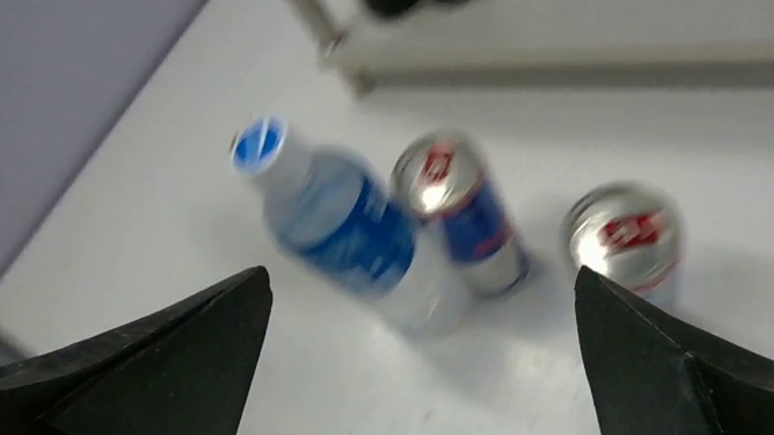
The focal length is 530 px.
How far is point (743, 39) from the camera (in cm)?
34.4
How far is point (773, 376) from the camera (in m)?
0.076
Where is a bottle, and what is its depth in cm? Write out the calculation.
Location: (330, 216)
Edges: (318, 270), (378, 185)
Apparent span = √((378 - 318)² + (270 - 185)²) = 104 px
Real span ≈ 5.5 cm
Depth = focal length × real span / apparent span = 530 × 5.5 / 104 = 28.0 cm
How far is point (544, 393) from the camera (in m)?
0.344
